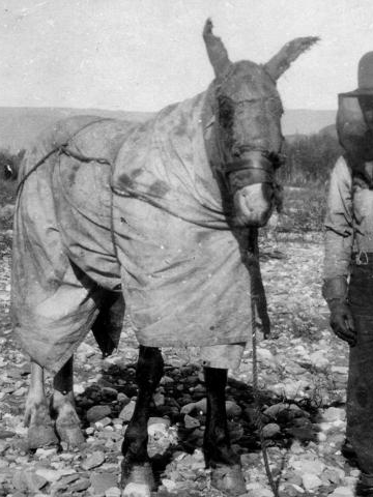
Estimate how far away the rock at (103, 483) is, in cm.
415.6
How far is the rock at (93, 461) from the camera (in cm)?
449.2
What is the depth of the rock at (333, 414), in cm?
526.6
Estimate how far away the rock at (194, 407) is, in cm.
546.9
